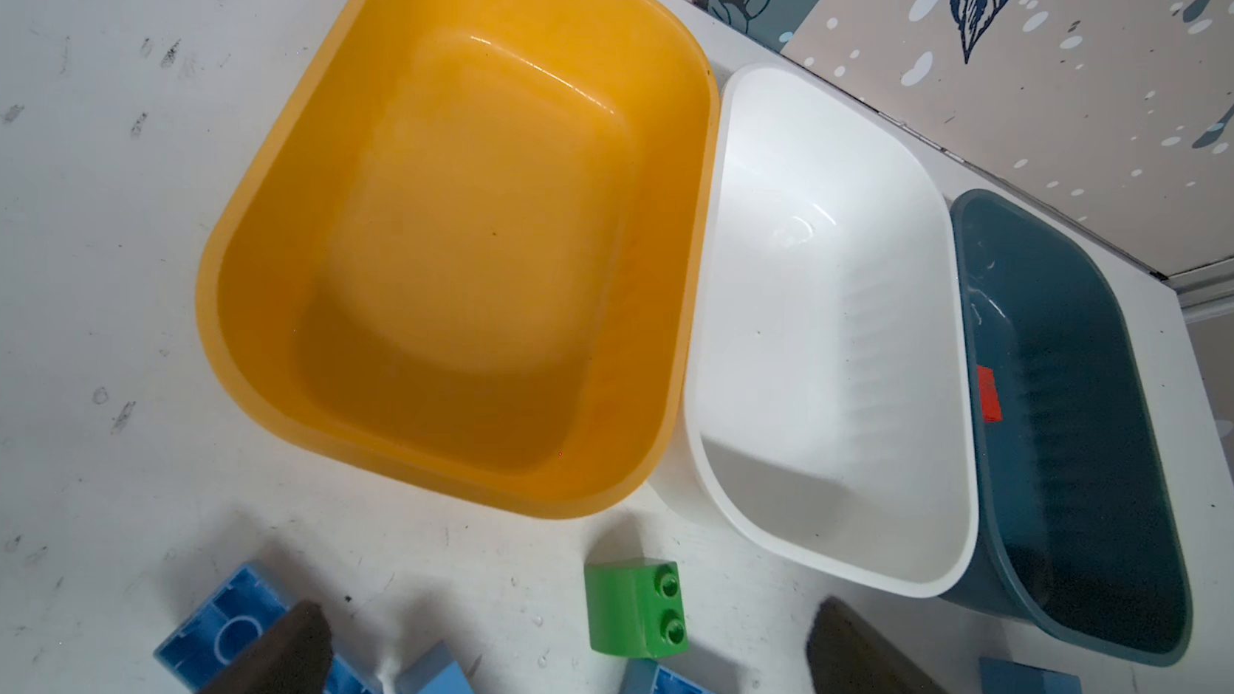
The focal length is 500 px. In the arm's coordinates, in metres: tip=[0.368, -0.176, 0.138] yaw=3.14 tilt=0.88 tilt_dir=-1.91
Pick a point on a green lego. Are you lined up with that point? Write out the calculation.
Green lego: at (633, 607)
Where the gripper would land if lowered vertically: (445, 575)
Gap right in the image ≈ 0.073 m
Gap up in the image ≈ -0.012 m
Image right, in the arm's axes = (cos(yaw), sin(yaw)) = (cos(3.14), sin(3.14)) = (-1.000, 0.002)
Image up, in the arm's axes = (-sin(yaw), cos(yaw)) = (-0.002, -1.000)
Move = gap right × image right + gap up × image up = 0.073 × (-1.000, 0.002) + (-0.012) × (-0.002, -1.000) = (-0.073, 0.012) m
Target = tip + move = (0.368, -0.176) + (-0.073, 0.012) = (0.295, -0.164) m
Length of the move = √((-0.073)² + 0.012²) = 0.074 m
Lined up (within 0.02 m)? 0.074 ≥ 0.02, so no
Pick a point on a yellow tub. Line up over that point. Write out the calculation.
Yellow tub: at (473, 212)
Where the gripper would land if lowered vertically: (445, 575)
Gap right in the image ≈ 0.001 m
Gap up in the image ≈ 0.159 m
Image right, in the arm's axes = (cos(yaw), sin(yaw)) = (cos(3.14), sin(3.14)) = (-1.000, 0.002)
Image up, in the arm's axes = (-sin(yaw), cos(yaw)) = (-0.002, -1.000)
Move = gap right × image right + gap up × image up = 0.001 × (-1.000, 0.002) + 0.159 × (-0.002, -1.000) = (-0.001, -0.159) m
Target = tip + move = (0.368, -0.176) + (-0.001, -0.159) = (0.367, -0.335) m
Length of the move = √((-0.001)² + (-0.159)²) = 0.159 m
Already lined up (within 0.02 m)? 0.159 ≥ 0.02, so no
